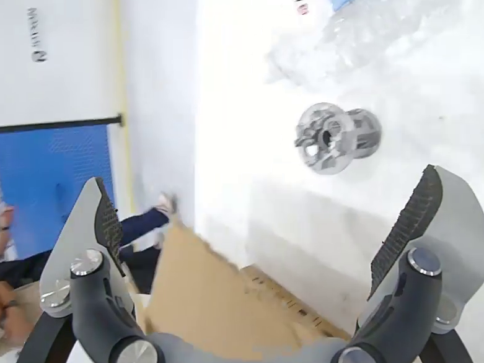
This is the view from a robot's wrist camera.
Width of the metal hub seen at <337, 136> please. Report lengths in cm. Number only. 5.1
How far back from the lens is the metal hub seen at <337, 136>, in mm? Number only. 219
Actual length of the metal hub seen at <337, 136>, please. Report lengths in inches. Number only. 2.9
